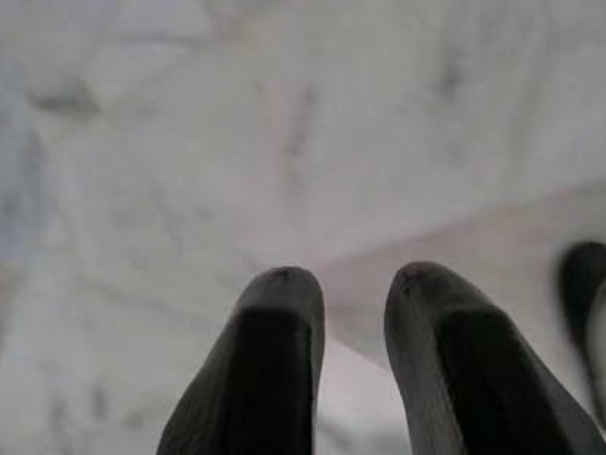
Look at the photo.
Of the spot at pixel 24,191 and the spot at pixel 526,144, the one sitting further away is the spot at pixel 24,191.
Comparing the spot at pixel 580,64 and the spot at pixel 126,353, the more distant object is the spot at pixel 126,353.
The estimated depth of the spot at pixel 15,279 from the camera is 880 mm.
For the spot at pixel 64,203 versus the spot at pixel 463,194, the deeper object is the spot at pixel 64,203.
